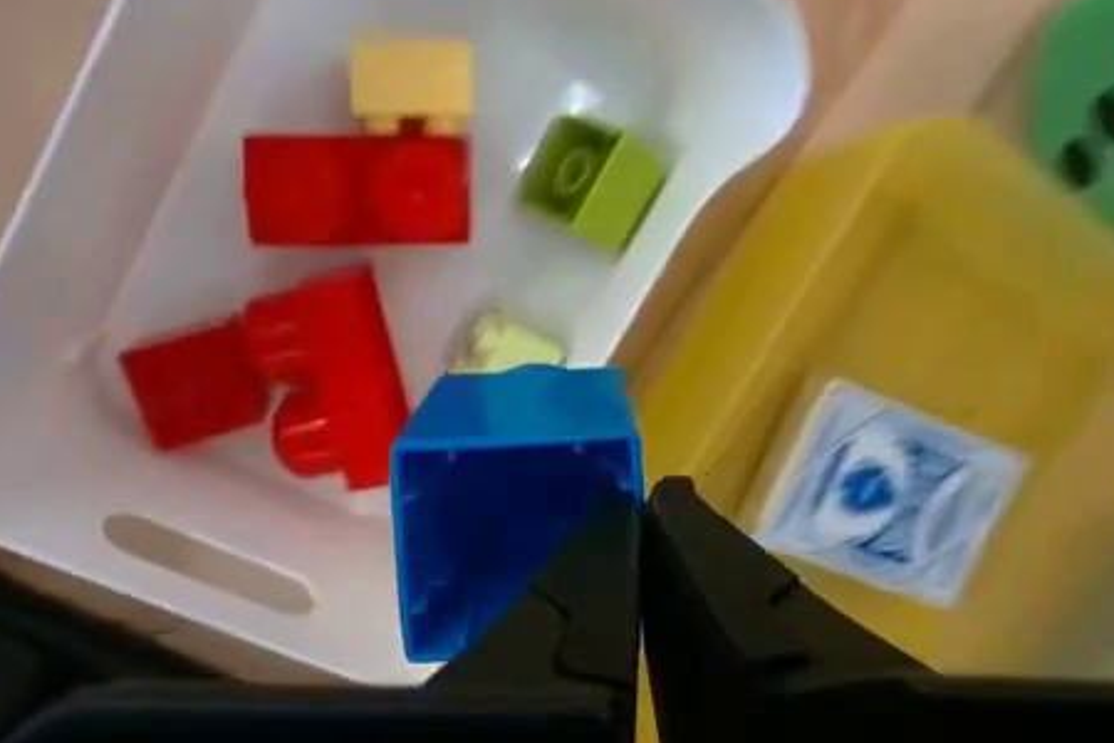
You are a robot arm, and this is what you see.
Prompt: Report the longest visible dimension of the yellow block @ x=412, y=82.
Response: It measures roughly 3.2 centimetres.

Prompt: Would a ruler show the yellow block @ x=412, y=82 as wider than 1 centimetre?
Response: yes

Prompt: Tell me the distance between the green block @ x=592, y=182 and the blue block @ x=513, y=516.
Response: Around 14.3 centimetres.

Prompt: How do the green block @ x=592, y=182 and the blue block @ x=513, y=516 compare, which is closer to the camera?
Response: The blue block is the nearer one.

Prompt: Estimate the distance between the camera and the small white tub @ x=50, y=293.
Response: Around 20.8 centimetres.

